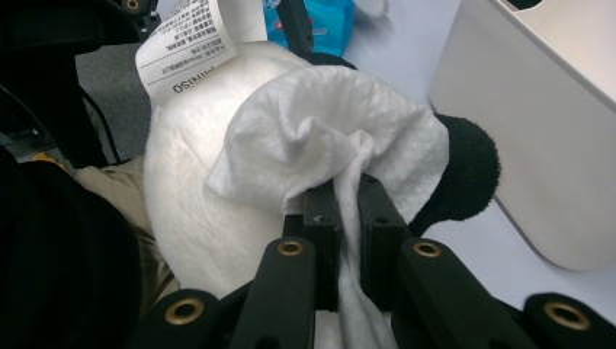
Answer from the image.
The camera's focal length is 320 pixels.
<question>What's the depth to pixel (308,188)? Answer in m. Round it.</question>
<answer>0.10 m.</answer>
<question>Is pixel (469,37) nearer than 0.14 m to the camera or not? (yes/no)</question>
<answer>No.</answer>
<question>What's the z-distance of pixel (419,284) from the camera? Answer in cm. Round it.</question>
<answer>6 cm.</answer>
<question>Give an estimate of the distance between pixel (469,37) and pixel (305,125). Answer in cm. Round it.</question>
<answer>26 cm.</answer>
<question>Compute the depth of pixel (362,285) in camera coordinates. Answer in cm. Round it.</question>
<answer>8 cm.</answer>
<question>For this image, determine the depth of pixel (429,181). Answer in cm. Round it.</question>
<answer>12 cm.</answer>
